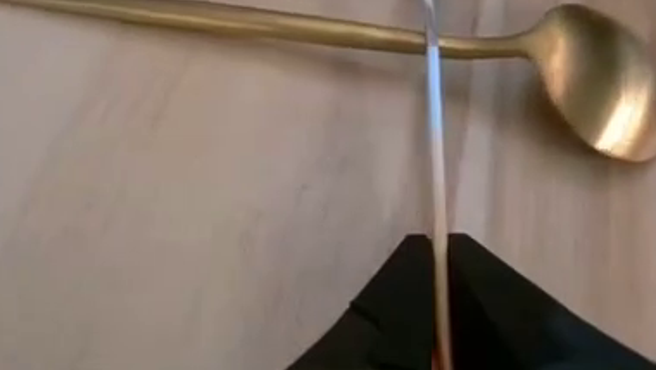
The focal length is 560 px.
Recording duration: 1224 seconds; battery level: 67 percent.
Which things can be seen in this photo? A gold spoon, a thin shiny upright strip and dark gripper jaws are seen over a pale surface.
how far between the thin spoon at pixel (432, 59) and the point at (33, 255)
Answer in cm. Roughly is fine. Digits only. 9
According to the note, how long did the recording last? The recording lasted 1224 seconds.
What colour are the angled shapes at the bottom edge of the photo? Black
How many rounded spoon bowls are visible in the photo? Just one
